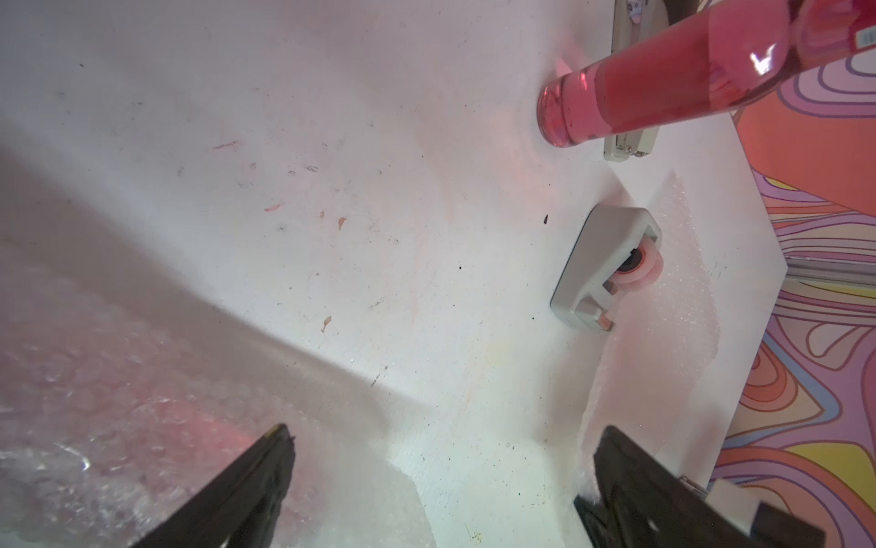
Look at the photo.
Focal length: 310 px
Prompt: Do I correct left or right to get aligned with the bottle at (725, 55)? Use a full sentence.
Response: Measured against the claw, the bottle at (725, 55) lies right.

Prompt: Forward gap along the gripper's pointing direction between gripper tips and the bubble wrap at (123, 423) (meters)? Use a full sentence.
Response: Counting only the direction the gripper points, the bubble wrap at (123, 423) is ahead of the jaw tips by 0.021 m.

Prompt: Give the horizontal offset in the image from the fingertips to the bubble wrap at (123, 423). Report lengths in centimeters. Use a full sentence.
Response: To line the gripper up with the bubble wrap at (123, 423), it needs to move 12.6 cm to the left.

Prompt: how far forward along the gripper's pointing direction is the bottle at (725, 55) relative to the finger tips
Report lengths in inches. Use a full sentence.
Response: Looking down the gripper's axis, the fingertips are behind the bottle at (725, 55) by 4.9 in.

